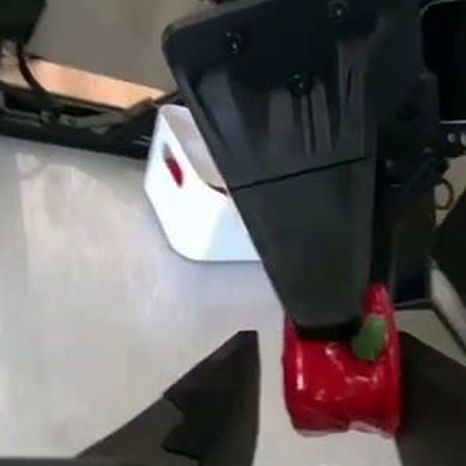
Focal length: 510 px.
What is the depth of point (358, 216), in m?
0.100
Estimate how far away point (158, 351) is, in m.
0.373
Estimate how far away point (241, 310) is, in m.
0.447
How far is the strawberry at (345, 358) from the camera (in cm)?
9.5
